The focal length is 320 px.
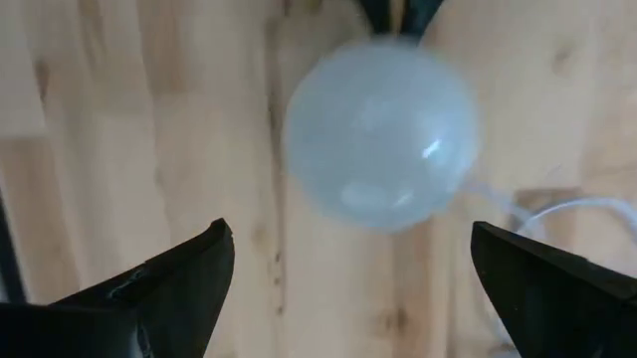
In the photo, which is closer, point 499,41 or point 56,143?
point 499,41

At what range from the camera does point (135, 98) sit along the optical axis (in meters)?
0.243

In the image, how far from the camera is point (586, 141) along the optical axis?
0.726 feet

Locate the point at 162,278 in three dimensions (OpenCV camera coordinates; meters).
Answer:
(-0.034, 0.021, 0.068)

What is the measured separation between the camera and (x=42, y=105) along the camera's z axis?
25.0 centimetres

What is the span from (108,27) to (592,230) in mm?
383

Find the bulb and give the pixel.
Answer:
[378, 134]

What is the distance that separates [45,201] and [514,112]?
0.371m

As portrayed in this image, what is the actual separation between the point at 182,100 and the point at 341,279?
184 millimetres

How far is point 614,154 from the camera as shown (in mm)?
221

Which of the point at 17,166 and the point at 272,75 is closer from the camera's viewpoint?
the point at 272,75

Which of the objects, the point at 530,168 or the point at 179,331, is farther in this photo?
the point at 530,168

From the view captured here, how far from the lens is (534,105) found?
220 millimetres

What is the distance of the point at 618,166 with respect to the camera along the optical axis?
22.2 centimetres

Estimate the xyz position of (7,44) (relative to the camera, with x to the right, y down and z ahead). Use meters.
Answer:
(-0.239, -0.104, 0.243)

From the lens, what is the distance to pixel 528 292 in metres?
0.080

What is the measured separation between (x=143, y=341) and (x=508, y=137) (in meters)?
0.240

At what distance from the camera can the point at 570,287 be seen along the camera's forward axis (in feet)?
0.222
